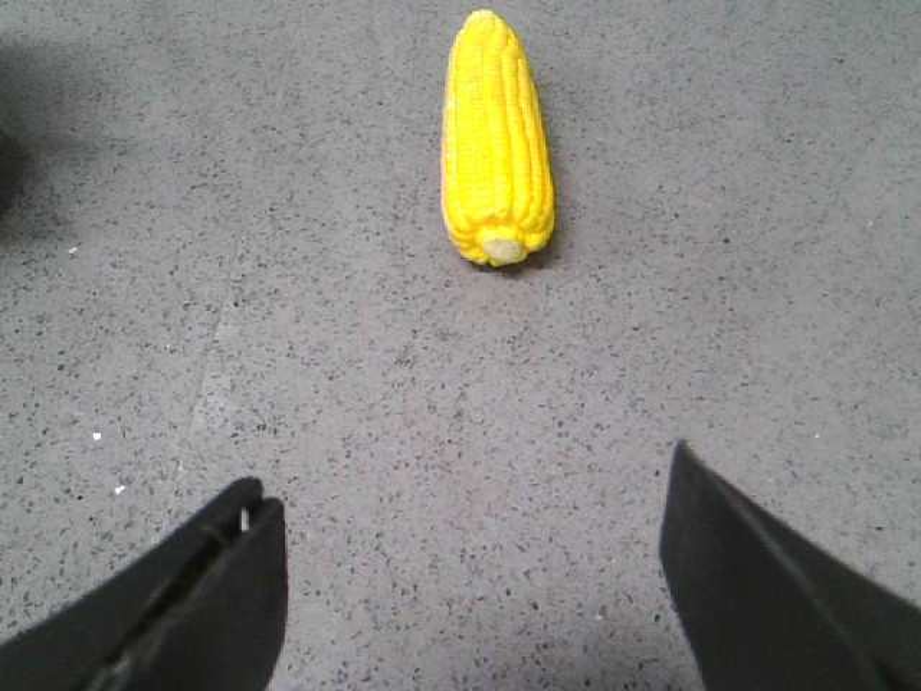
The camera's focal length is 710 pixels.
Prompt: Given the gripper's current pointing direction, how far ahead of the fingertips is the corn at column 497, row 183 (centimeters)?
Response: 21.5 cm.

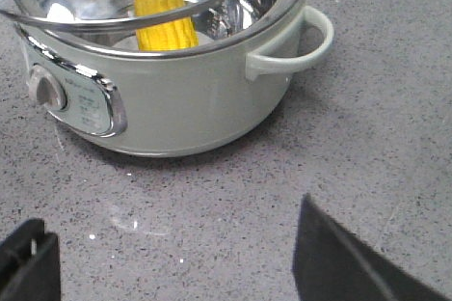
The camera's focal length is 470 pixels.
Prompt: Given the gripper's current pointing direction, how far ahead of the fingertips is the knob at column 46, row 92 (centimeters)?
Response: 24.8 cm.

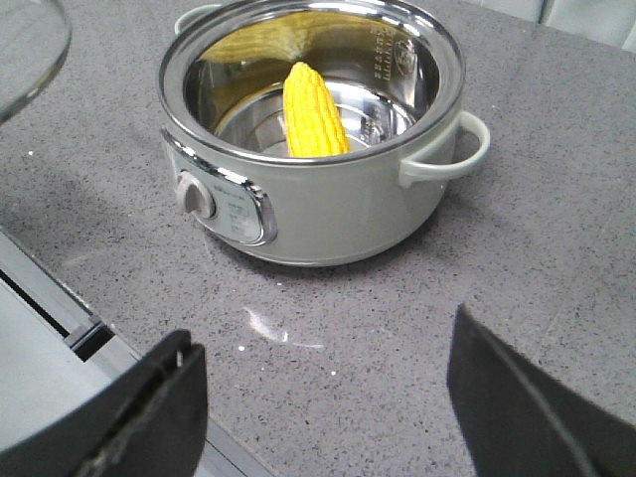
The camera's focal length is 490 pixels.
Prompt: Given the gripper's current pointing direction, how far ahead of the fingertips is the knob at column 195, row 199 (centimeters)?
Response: 24.8 cm.

